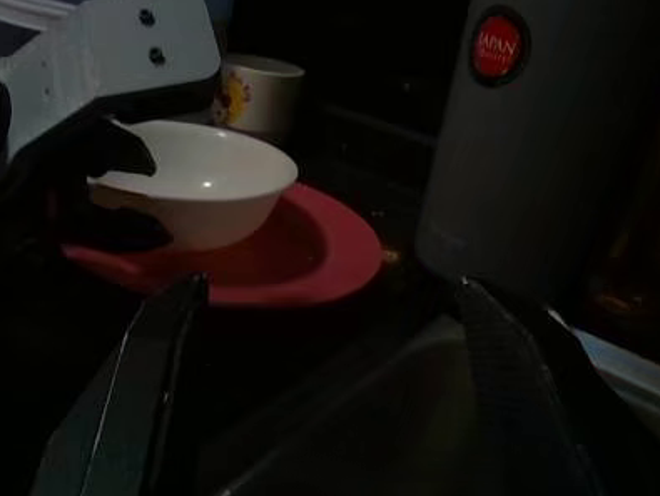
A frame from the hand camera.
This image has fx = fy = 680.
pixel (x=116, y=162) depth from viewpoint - 31.8 cm
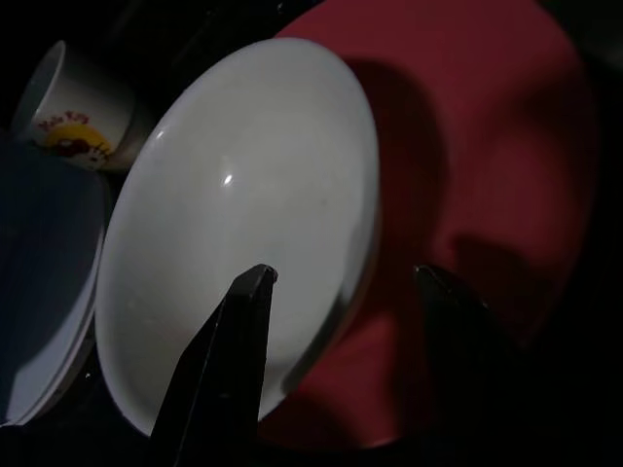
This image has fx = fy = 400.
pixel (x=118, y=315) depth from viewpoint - 16.8 cm
